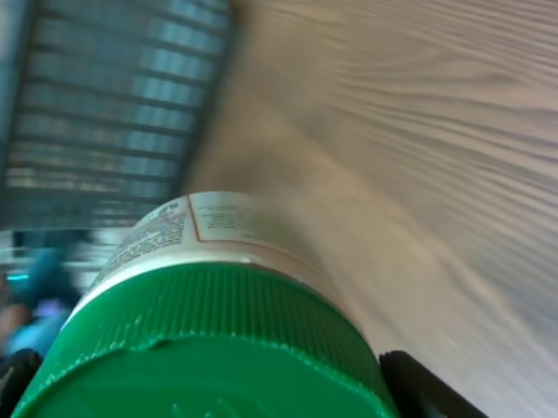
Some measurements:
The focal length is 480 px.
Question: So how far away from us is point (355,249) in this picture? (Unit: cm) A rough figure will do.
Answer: 42

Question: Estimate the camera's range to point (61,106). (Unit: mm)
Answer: 520

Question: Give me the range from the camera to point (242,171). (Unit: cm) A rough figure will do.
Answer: 58

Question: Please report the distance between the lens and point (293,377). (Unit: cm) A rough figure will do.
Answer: 7

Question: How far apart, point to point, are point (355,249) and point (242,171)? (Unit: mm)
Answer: 209

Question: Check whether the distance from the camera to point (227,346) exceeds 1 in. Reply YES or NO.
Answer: YES

